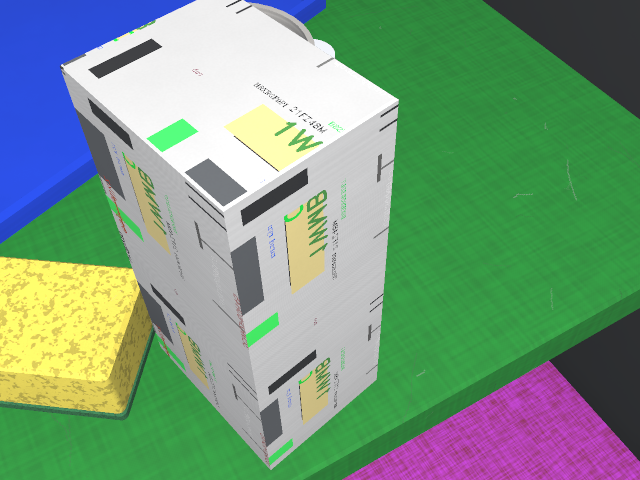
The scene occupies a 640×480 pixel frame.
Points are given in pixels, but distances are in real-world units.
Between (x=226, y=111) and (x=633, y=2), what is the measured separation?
1.879 feet

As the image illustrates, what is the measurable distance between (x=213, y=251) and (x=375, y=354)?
13.8cm

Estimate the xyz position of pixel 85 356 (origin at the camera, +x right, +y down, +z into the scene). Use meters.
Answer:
(-0.104, 0.052, 0.320)

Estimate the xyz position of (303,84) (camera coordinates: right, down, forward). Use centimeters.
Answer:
(-0.5, -4.9, 22.6)

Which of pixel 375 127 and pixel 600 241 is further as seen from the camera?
pixel 600 241

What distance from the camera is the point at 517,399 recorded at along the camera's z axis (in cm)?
100.4

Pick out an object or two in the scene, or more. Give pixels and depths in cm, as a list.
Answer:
- box (247, 208): 20.0 cm

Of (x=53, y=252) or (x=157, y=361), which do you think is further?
(x=53, y=252)

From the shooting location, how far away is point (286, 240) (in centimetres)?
22.3

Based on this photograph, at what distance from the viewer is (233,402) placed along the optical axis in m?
0.309

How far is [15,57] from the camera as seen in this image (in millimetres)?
526

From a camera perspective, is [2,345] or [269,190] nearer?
[269,190]

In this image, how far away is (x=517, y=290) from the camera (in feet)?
1.272

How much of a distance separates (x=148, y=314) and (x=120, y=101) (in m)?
0.162

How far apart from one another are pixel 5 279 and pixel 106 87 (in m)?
0.163

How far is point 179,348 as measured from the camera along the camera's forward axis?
1.097 feet

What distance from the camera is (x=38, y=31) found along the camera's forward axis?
21.53 inches

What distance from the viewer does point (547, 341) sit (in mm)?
369
